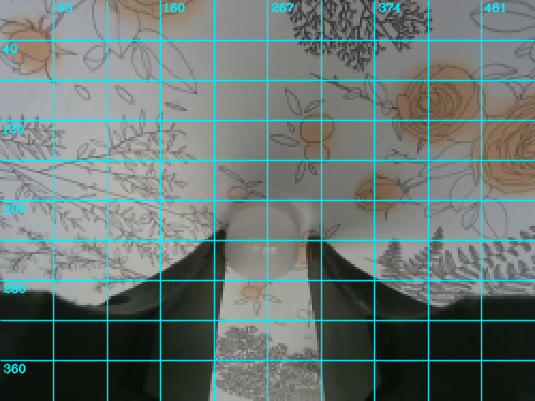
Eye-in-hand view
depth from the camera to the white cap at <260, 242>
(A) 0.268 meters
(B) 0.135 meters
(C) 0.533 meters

(B) 0.135 meters

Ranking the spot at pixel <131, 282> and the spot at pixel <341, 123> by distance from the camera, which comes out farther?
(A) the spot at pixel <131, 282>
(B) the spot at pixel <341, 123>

(A) the spot at pixel <131, 282>

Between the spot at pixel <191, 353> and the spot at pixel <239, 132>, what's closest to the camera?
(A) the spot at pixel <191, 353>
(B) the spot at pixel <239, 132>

(A) the spot at pixel <191, 353>

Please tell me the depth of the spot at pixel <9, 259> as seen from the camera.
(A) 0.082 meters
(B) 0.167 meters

(B) 0.167 meters

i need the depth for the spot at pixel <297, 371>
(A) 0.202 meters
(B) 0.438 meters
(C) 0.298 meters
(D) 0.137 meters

(A) 0.202 meters

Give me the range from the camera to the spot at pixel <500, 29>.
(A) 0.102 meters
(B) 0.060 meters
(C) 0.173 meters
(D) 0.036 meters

(A) 0.102 meters

